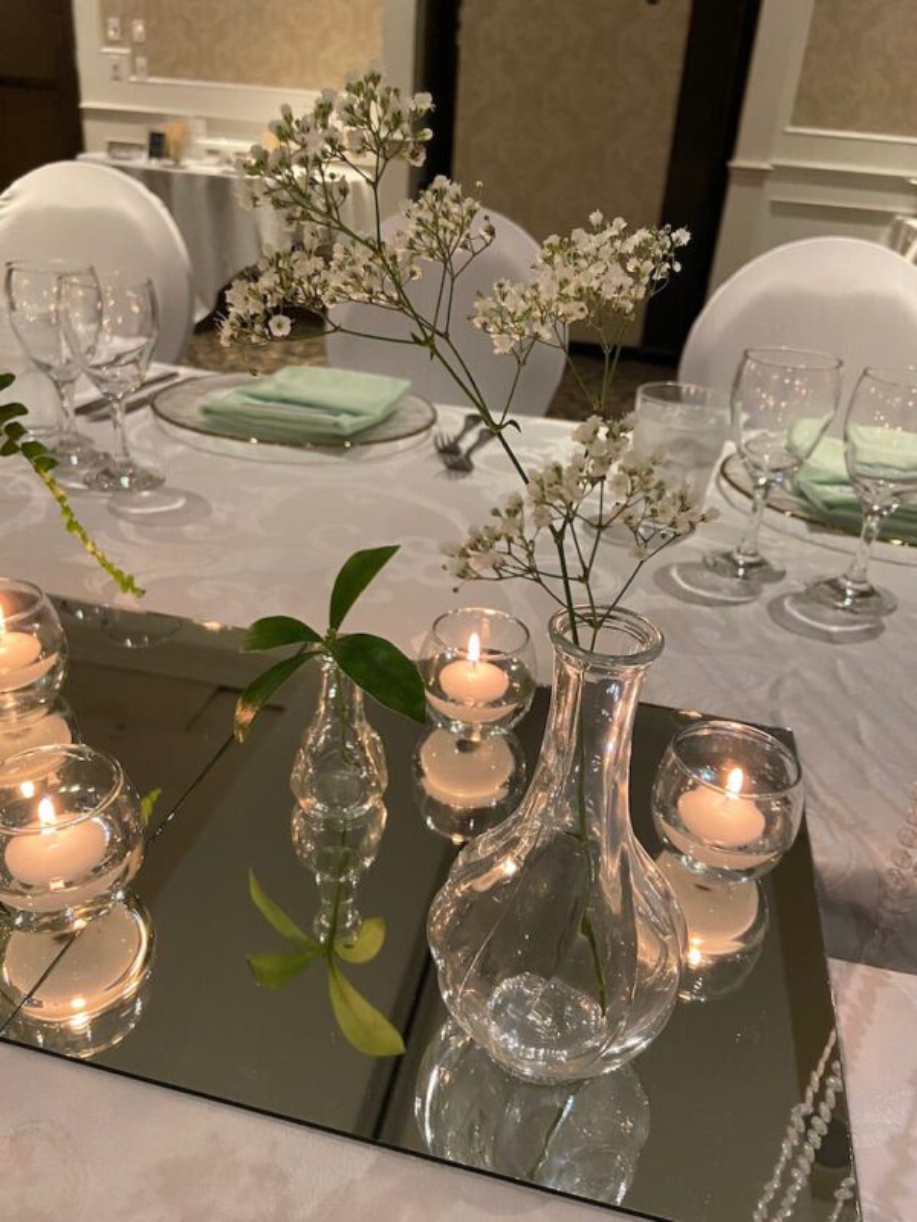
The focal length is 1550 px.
The distance from the camera to the spot at (343,897) is 1119 millimeters.
From the viewpoint of this photo, the folded napkin at (307,404) is 1706 millimeters away.
The range from the camera to the dinner plate at (274,449) is 1683 millimeters.
The estimated depth of the spot at (136,917) from the camera is 1095 millimeters.
The spot at (190,726) has a depth from the camera of 1259 millimeters.
Looking through the camera, the spot at (742,862) is about 1136 millimeters away.
Taking depth into account, the folded napkin at (307,404) and the dinner plate at (274,449) are 67 millimeters apart.
